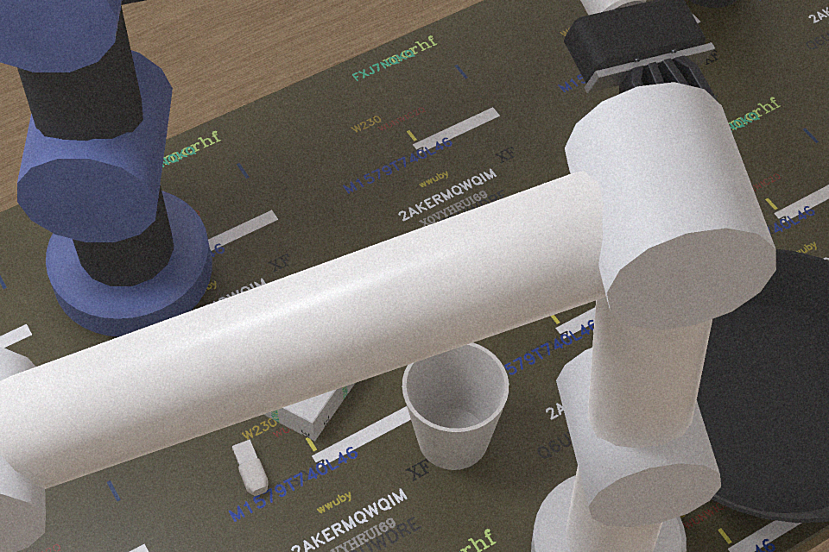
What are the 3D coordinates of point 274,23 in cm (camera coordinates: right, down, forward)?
(-25.7, -46.2, 268.6)

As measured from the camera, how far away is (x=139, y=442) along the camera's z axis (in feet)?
2.486

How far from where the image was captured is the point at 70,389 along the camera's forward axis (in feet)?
2.476

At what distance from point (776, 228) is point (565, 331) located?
212 mm

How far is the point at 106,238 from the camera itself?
1.086m

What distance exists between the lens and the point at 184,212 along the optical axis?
1.209 metres

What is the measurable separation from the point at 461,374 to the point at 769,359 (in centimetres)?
25.2

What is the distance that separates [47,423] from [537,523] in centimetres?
41.9

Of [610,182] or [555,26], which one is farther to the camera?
[555,26]

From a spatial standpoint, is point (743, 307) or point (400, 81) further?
point (400, 81)

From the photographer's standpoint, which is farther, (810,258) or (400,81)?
(400,81)

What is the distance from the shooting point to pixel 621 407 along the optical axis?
83.5 centimetres

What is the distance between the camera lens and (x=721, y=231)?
0.667 metres

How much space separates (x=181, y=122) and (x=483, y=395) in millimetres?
1553

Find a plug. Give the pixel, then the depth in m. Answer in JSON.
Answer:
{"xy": [250, 468], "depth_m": 1.098}

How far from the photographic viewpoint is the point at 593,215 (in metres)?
0.700

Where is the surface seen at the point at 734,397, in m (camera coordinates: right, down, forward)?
(0.249, 0.095, 1.144)

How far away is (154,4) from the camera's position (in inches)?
106.85
